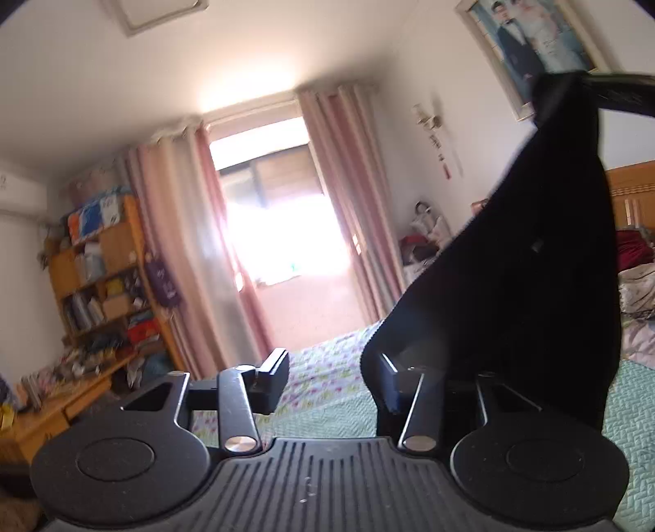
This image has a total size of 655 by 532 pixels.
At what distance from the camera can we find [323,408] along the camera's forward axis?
1.000 meters

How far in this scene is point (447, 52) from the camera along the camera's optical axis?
1.538 meters

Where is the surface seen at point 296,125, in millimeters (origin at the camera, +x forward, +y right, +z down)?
(2630, -336, -1488)

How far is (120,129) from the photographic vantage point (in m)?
1.865

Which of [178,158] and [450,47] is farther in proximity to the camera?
[178,158]

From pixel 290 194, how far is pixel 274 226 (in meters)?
0.344

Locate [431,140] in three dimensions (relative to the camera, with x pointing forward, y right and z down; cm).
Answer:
(218.7, 80.4, -114.2)

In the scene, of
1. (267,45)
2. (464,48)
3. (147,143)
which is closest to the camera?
(464,48)

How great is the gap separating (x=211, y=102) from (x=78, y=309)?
2.070 metres

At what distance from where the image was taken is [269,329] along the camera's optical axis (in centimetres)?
250.8

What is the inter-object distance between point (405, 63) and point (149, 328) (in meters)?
2.953

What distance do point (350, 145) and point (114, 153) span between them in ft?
7.364

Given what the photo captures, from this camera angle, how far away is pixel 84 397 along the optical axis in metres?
1.252

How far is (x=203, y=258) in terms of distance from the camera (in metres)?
2.355

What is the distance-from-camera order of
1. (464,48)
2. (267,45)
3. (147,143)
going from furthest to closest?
(147,143) → (267,45) → (464,48)

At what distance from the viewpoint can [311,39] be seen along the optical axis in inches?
67.61

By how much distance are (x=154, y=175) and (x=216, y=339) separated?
1.526m

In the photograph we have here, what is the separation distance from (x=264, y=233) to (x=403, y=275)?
1266 millimetres

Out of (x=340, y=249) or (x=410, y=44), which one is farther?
(x=340, y=249)

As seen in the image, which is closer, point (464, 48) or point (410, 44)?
point (464, 48)

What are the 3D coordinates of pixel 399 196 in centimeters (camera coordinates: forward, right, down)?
(266.6, 61.7, -77.9)

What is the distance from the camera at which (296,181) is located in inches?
108.42

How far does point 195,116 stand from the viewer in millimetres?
2258
